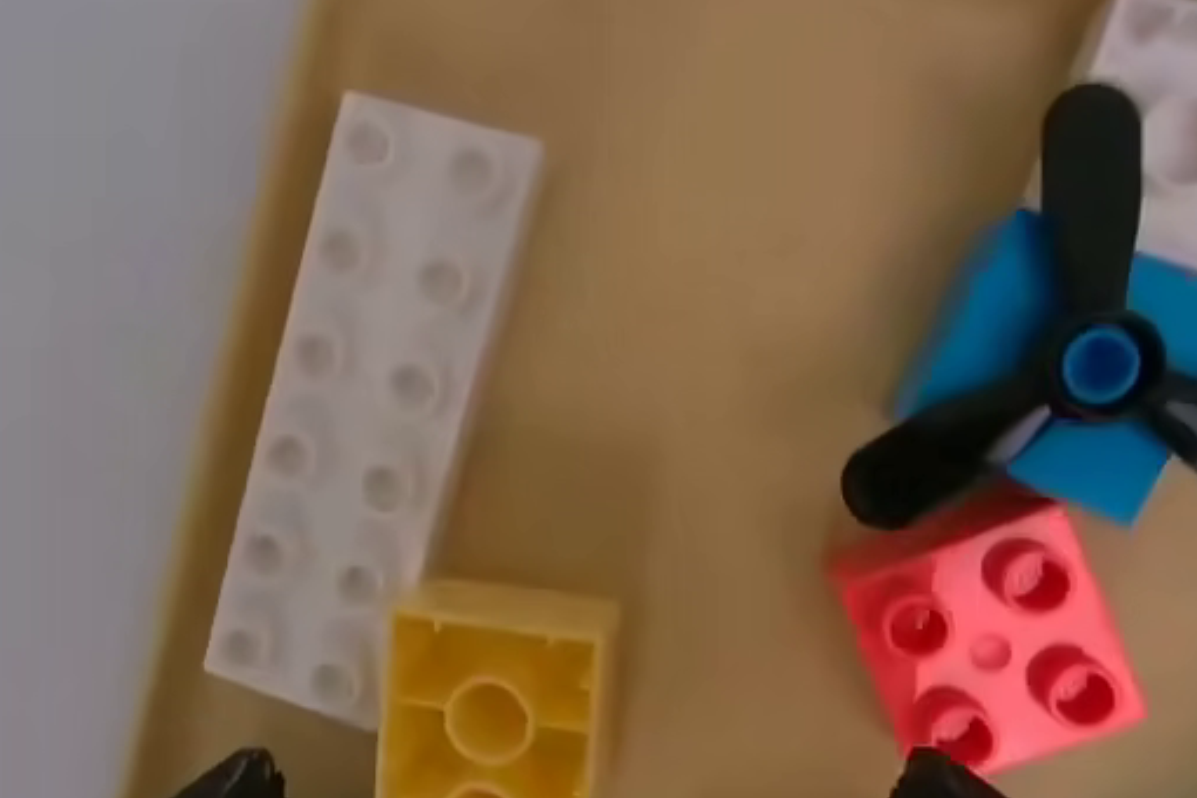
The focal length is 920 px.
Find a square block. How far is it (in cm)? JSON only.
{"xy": [1101, 470], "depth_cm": 11.9}
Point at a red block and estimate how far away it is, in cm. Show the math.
Position in the image: (991, 648)
Opposite edges: (877, 680), (1099, 592)
Span in the image = √((1099 - 877)² + (680 - 592)²) = 239 px
Real span ≈ 3.1 cm
Distance from the camera = focal length · real span / span in the image = 920 · 3.1 / 239 = 11.9 cm
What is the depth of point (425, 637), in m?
0.135
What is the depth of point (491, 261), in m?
0.139
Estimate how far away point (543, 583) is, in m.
0.153
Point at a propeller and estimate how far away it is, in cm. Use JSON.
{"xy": [1097, 367], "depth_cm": 11.2}
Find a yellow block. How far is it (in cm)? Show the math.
Position in the image: (496, 684)
Opposite edges: (379, 747), (593, 774)
Span in the image = √((593 - 379)² + (774 - 747)²) = 216 px
Real span ≈ 3.2 cm
Distance from the camera = focal length · real span / span in the image = 920 · 3.2 / 216 = 13.6 cm
